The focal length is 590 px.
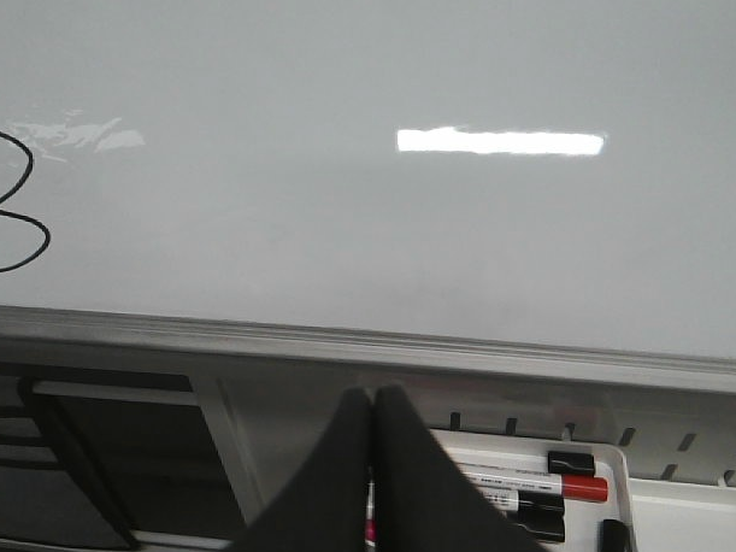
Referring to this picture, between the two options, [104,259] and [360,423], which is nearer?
[360,423]

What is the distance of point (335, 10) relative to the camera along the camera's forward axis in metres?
0.29

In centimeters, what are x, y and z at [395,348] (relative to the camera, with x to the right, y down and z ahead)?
(1.5, 4.0, 32.5)

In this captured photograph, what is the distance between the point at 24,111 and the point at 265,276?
6.37 inches

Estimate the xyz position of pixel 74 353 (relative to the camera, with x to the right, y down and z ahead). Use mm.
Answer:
(-185, 49, 379)

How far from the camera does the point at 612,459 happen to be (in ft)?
1.39

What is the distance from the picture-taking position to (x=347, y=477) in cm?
8.0

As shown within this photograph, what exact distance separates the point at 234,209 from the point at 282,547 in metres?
0.27

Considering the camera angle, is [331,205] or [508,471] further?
[508,471]

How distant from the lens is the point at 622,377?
1.013 ft

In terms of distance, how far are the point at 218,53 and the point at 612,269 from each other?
0.23 m

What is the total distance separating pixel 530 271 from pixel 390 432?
231 millimetres

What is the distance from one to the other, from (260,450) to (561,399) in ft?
0.80

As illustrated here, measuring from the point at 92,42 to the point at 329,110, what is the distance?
13.3 cm

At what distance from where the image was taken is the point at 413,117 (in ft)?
0.98

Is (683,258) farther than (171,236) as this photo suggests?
No

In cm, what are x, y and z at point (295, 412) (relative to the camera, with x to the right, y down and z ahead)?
(-5.5, 10.3, 44.9)

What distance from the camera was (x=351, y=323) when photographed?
0.33 metres

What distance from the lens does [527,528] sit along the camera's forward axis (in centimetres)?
40.1

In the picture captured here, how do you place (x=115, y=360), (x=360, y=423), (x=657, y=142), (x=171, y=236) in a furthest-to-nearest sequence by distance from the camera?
(x=115, y=360), (x=171, y=236), (x=657, y=142), (x=360, y=423)

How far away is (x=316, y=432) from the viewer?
1.526 feet

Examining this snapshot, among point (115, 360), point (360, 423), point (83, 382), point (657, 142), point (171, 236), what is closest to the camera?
point (360, 423)

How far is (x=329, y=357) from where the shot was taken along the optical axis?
1.081ft
